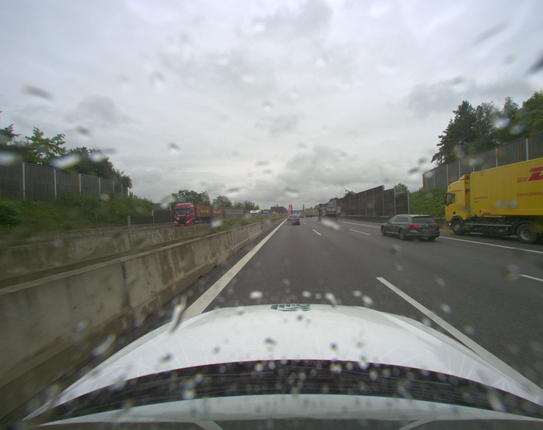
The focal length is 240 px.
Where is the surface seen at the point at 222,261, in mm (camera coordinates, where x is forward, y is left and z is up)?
(7788, 1515, -1448)

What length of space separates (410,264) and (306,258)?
10.4ft

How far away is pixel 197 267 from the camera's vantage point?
589 cm

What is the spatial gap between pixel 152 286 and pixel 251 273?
8.98ft

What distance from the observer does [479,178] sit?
14.0 meters

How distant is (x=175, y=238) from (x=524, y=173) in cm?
1796

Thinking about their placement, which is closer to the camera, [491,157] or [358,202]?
[491,157]

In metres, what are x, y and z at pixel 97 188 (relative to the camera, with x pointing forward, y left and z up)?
(44.53, 30.15, 4.60)

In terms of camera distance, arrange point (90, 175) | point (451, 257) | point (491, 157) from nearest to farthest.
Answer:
point (451, 257), point (491, 157), point (90, 175)

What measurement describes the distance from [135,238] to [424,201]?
133 feet

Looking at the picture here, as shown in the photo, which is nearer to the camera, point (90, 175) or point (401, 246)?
point (401, 246)

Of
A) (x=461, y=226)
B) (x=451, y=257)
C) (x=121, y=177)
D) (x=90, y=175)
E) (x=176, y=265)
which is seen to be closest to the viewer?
(x=176, y=265)

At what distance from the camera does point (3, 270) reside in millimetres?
5782

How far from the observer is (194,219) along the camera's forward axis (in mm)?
39905

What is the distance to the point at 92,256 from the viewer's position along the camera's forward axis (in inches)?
321

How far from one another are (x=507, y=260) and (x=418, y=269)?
3556 mm

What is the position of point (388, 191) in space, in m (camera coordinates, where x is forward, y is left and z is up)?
(38.74, -19.34, 3.83)

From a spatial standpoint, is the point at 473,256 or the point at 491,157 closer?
the point at 473,256

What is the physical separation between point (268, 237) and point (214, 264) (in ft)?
30.4

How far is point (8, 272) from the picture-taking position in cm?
591

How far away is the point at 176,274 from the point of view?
4.92m

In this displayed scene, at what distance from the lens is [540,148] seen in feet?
76.0

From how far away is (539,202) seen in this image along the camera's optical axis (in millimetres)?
10253
